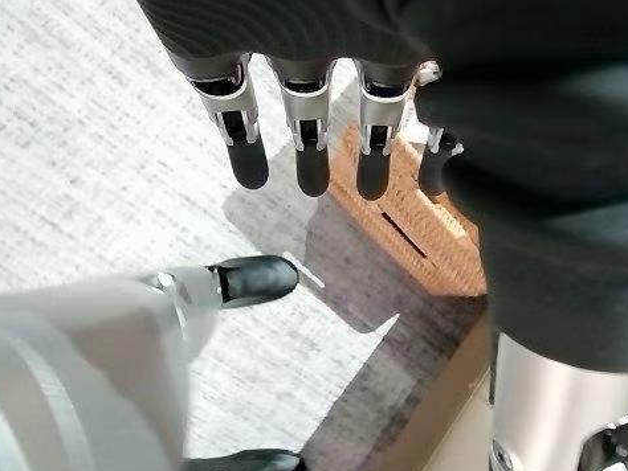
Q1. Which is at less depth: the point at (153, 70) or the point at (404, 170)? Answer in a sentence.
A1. The point at (404, 170) is nearer.

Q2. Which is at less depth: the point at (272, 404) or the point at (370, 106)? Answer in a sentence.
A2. The point at (370, 106) is nearer.

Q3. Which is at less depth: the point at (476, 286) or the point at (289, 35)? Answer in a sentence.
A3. The point at (289, 35) is nearer.

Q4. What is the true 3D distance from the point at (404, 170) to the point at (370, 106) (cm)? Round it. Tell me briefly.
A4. Best guess: 30 centimeters.

